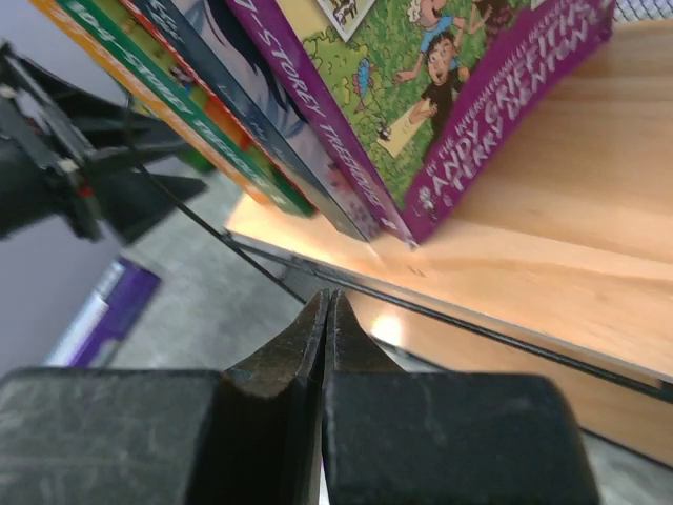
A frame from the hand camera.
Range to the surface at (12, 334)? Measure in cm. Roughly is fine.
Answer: 53 cm
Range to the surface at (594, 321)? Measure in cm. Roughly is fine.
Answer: 13 cm
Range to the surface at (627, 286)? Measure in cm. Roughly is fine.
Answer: 14 cm
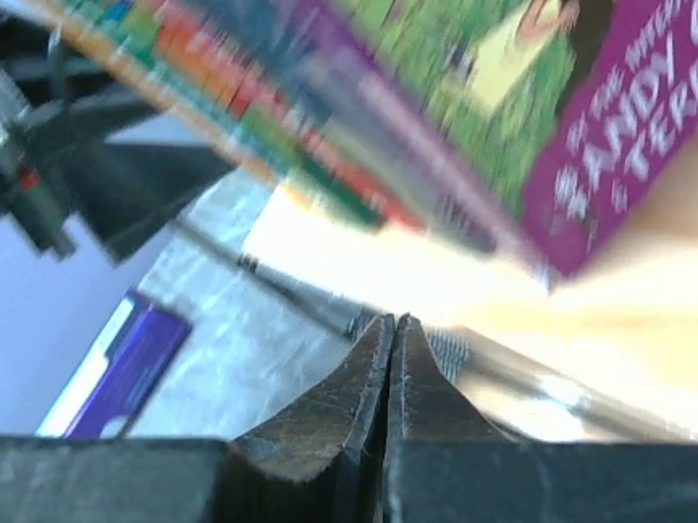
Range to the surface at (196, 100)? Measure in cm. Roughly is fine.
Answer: 15 cm
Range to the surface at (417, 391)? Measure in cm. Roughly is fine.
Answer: 10 cm
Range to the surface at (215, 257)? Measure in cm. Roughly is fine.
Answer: 54 cm
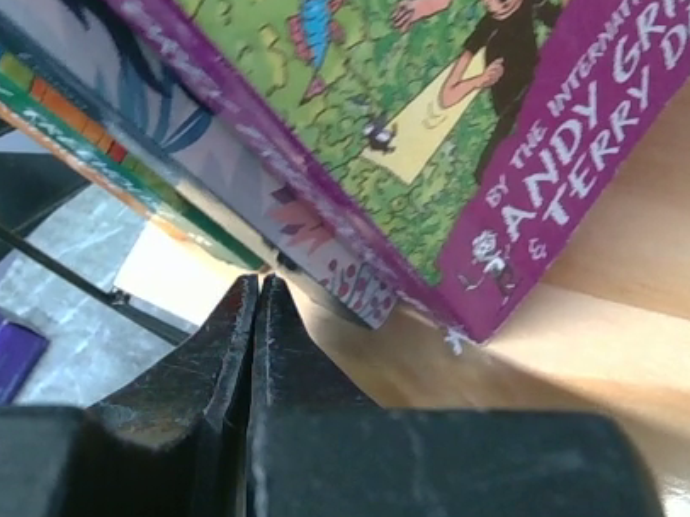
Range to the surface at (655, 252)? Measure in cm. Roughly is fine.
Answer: 13 cm
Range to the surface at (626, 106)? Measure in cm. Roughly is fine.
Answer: 13 cm
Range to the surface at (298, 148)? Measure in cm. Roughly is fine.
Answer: 8 cm
